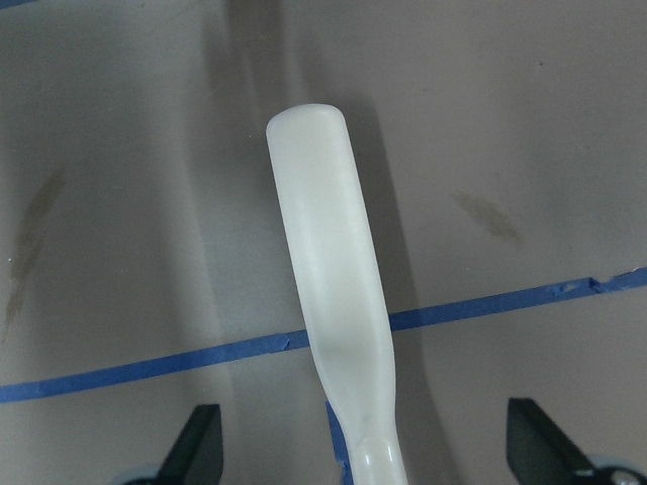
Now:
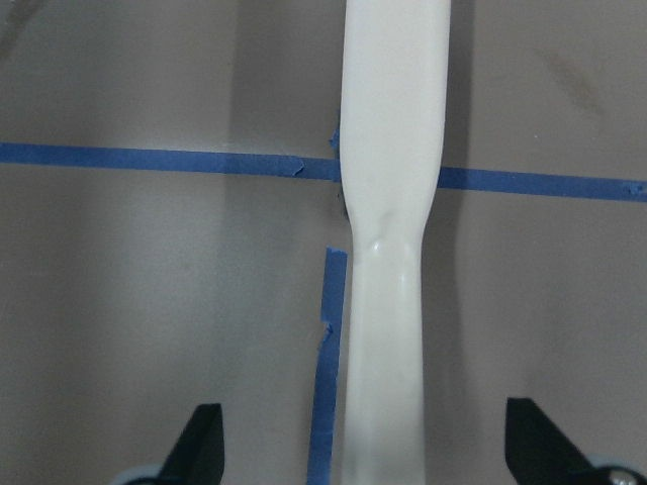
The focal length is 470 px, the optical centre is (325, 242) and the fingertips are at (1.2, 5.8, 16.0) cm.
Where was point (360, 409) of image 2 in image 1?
out of view
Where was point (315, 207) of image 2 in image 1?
[307, 372]
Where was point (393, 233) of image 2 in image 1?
[374, 435]
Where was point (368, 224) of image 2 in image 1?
[353, 428]
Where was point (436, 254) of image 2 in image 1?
[410, 385]
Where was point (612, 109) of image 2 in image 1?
[523, 229]
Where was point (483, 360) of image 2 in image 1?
[471, 463]
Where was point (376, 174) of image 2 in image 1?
[349, 385]
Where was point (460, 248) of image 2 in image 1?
[430, 377]
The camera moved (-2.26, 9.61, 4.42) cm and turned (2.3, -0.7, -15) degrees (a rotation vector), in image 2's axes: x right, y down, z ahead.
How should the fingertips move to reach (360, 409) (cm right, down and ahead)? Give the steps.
In image 1: out of view, so can't triangulate
Estimated depth: about 16.5 cm
Right of the camera = (x - centre x) * depth / focal length = (360 - 325) * 16.5 / 470 = 1.2 cm
Down from the camera = (y - centre y) * depth / focal length = (409 - 242) * 16.5 / 470 = 5.9 cm
From the fingertips = (right, down, depth) - fingertips = (1.2, 5.9, 16.5) - (1.2, 5.8, 16.0) = (0.0, 0.1, 0.5) cm
Is that point where the fingertips would close? yes
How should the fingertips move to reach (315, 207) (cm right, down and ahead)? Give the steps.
In image 1: (307, 372)
Lens distortion: small
Corrected for the turn = (307, 372) rotated by (-2.3, 0.7, 15) degrees = (277, 384)
Parallax in y = 384 - 207 = 177 px
Pixels from centre = 384 - 242 = 142 px
Depth = (focal length * move down - pixels from centre * move ahead) / parallax = (470 * 9.61 - 142 * 4.42) / 177 = (4516.7 - 627.64) / 177 = 3889.06 / 177 = 22.0 cm
Right of the camera = (x - centre x) * depth / focal length = (315 - 325) * 22.0 / 470 = -0.5 cm
Down from the camera = (y - centre y) * depth / focal length = (207 - 242) * 22.0 / 470 = -1.6 cm
From the fingertips = (right, down, depth) - fingertips = (-0.5, -1.6, 22.0) - (1.2, 5.8, 16.0) = (-1.7, -7.4, 6.0) cm
Is that point where the fingertips would close? no
